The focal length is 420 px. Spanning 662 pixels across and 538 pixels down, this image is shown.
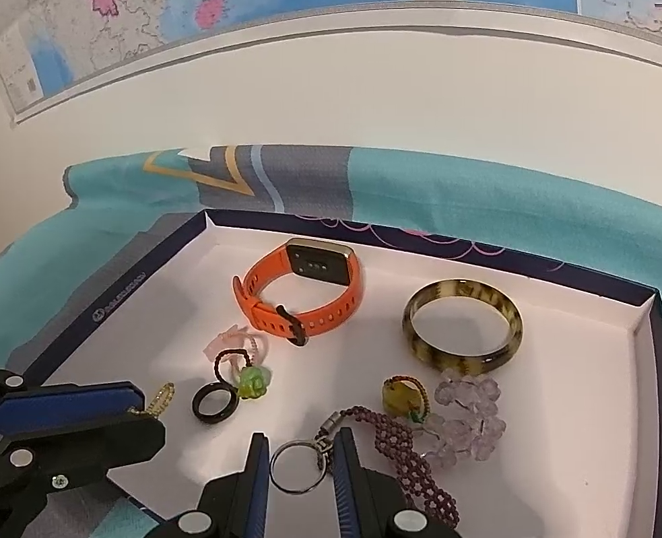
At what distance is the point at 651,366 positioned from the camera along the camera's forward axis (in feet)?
0.492

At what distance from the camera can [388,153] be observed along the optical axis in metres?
0.300

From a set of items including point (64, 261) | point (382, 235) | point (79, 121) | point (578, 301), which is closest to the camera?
point (578, 301)

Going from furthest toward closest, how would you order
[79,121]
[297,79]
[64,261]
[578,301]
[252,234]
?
1. [79,121]
2. [64,261]
3. [297,79]
4. [252,234]
5. [578,301]

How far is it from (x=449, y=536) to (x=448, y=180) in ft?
0.816

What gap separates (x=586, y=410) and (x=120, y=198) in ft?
1.631

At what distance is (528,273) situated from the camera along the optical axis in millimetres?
204

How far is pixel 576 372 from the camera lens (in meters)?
0.171

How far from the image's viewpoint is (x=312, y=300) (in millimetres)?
236

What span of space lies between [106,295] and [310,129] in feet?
0.673

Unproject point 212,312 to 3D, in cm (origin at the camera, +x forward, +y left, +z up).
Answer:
(23.9, 7.1, -2.5)

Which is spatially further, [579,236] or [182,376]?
[579,236]

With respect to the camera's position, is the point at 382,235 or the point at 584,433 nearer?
the point at 584,433

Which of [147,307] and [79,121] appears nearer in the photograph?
[147,307]

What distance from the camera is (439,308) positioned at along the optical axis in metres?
0.218

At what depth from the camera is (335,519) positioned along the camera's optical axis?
0.434ft

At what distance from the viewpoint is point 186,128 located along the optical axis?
1.281 feet

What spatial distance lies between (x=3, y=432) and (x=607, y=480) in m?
0.230

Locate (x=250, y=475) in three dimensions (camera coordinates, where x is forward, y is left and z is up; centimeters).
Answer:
(8.9, 1.9, -4.9)

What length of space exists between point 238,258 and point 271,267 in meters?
0.045

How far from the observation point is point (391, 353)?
19.6cm

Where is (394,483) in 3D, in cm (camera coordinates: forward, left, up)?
(9.0, -1.7, -5.2)

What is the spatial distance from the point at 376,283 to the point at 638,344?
0.509 feet
